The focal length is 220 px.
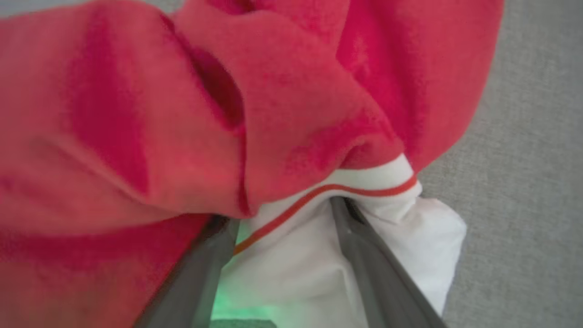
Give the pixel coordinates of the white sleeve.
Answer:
(296, 264)

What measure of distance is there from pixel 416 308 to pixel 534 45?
0.212m

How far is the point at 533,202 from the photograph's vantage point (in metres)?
0.125

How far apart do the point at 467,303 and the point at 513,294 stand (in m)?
0.028

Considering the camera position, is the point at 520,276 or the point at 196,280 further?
the point at 520,276

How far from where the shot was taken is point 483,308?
0.114m

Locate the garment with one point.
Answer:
(137, 113)

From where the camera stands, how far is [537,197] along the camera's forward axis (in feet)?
0.412

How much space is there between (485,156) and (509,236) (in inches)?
1.85

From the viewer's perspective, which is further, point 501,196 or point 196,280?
point 501,196

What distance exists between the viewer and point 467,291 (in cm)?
11.6

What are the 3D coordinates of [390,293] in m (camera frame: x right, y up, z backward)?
(0.027, -0.037, -0.060)

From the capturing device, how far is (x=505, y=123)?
0.136m

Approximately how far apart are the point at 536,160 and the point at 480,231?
0.201 feet

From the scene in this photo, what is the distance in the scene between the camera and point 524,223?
123 millimetres

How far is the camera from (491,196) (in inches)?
4.96

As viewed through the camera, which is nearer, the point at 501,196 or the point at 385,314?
the point at 385,314

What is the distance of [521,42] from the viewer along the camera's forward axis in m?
0.151

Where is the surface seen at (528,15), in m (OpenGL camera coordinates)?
(0.182, 0.109, -0.157)
